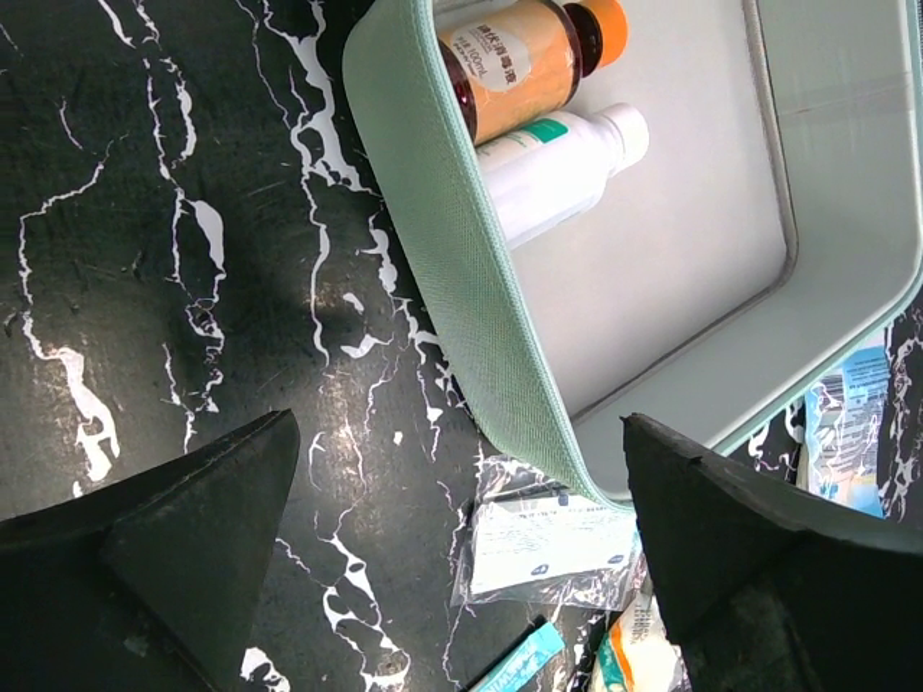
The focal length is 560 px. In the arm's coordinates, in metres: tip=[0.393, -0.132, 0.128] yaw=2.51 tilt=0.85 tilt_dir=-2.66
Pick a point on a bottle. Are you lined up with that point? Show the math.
Bottle: at (545, 172)
Where the gripper would land if lowered straight down: (343, 364)
Offset right in the picture ≈ 0.065 m
Offset up in the picture ≈ 0.080 m
Picture right, in the arm's axes = (cos(yaw), sin(yaw)) = (cos(2.51), sin(2.51)) = (-0.807, 0.590)
Picture up, in the arm's axes = (-sin(yaw), cos(yaw)) = (-0.590, -0.807)
Move = offset right * picture right + offset up * picture up = 0.065 * (-0.807, 0.590) + 0.080 * (-0.590, -0.807) = (-0.100, -0.026) m
New position = tip + move = (0.393, -0.132) + (-0.100, -0.026) = (0.293, -0.158) m
Distance to move = sqrt((-0.100)^2 + (-0.026)^2) = 0.103 m
Lined up (within 0.02 m)? 0.103 >= 0.02, so no
